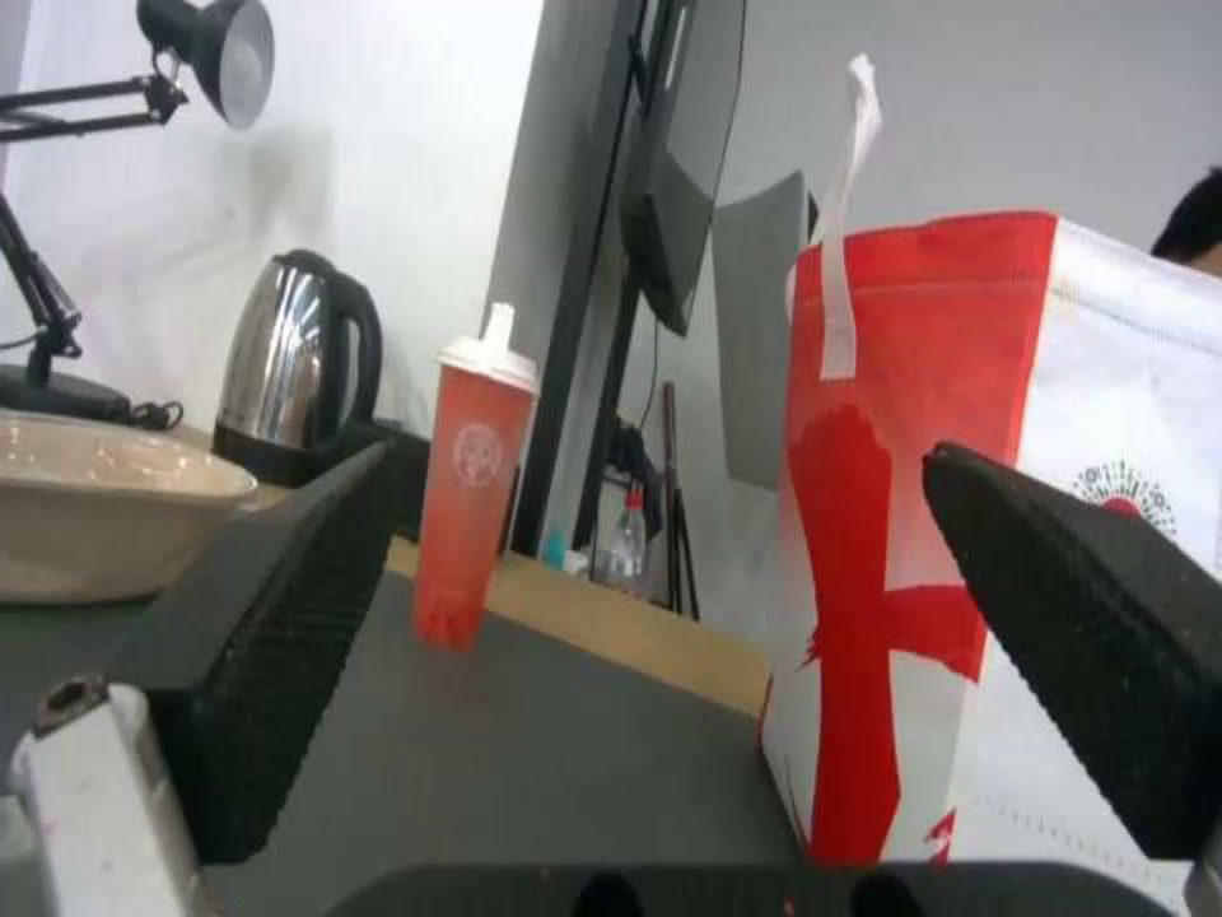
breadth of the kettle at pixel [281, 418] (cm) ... 19.5
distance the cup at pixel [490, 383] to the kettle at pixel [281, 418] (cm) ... 47.1
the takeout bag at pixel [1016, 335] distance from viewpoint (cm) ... 26.6
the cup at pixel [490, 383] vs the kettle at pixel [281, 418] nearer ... cup
